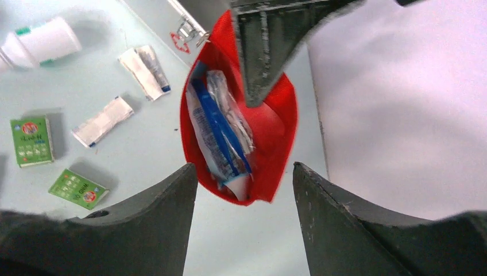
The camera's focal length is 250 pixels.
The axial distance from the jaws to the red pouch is 8.0 cm.
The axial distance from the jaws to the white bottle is 20.3 cm.
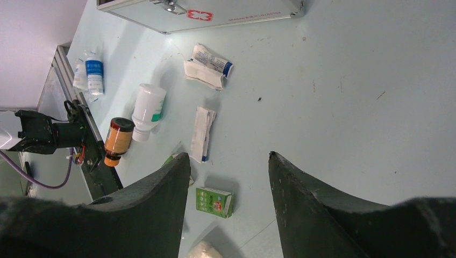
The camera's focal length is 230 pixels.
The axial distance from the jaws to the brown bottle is 18.6 cm.
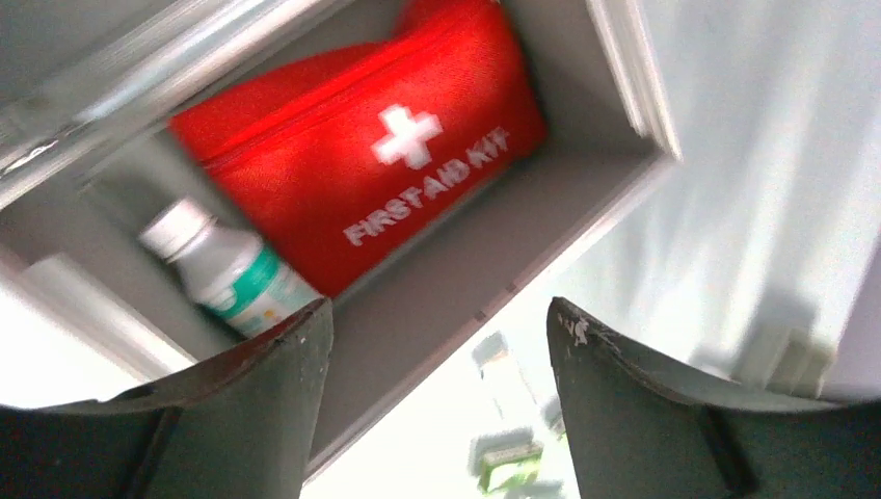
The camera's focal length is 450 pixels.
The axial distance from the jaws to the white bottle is 5.5 cm.
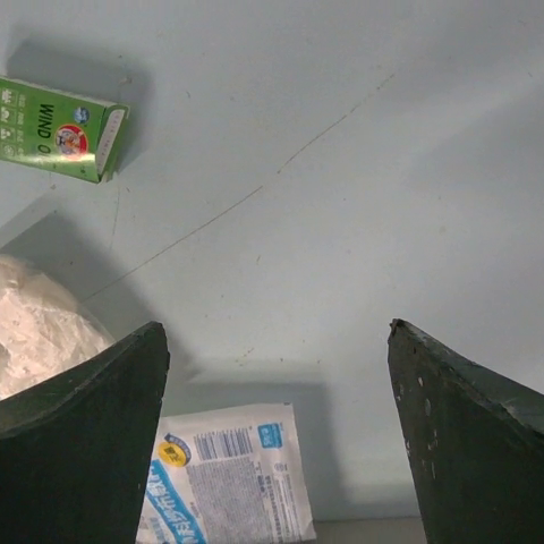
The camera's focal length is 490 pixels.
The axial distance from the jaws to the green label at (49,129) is 9.4 cm.
